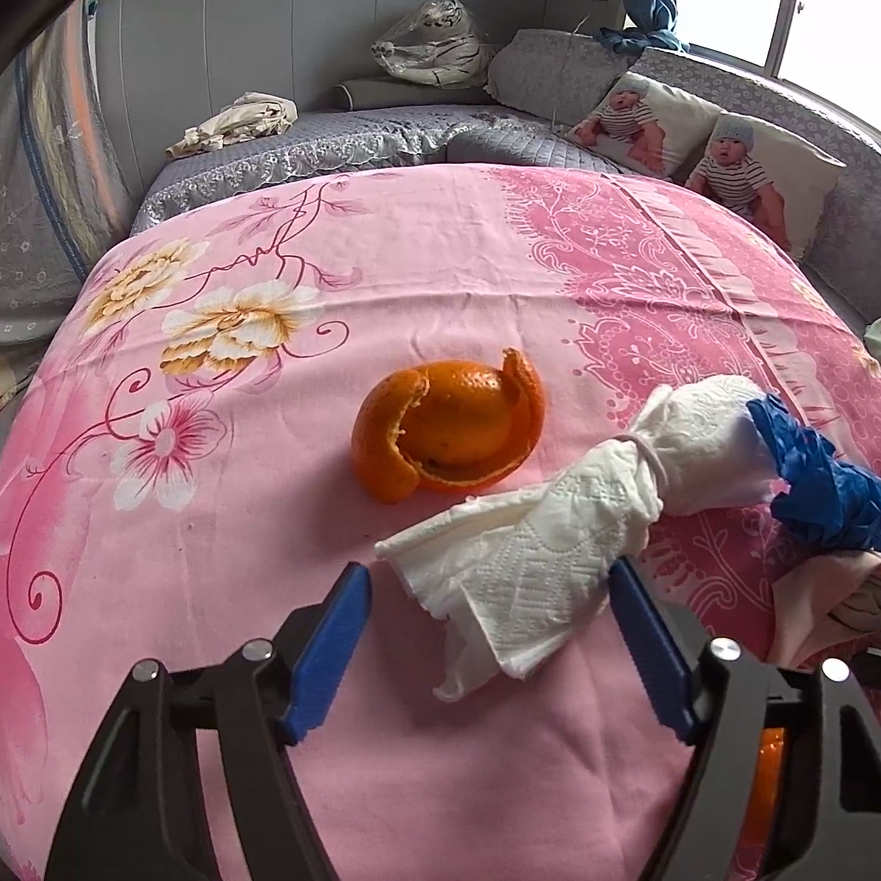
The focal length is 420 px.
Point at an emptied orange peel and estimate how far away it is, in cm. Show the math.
Location: (453, 426)
Edge pixels: (351, 443), (543, 411)
Size in the image = √((543 - 351)² + (443 - 411)²) = 195 px
Actual size ≈ 6.6 cm
Depth = focal length × actual size / size in the image = 420 × 6.6 / 195 = 14.2 cm
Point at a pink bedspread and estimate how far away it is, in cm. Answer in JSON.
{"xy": [177, 497], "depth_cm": 13.2}
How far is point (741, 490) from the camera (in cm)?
13.8
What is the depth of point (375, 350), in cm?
18.1
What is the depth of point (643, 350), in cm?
20.1
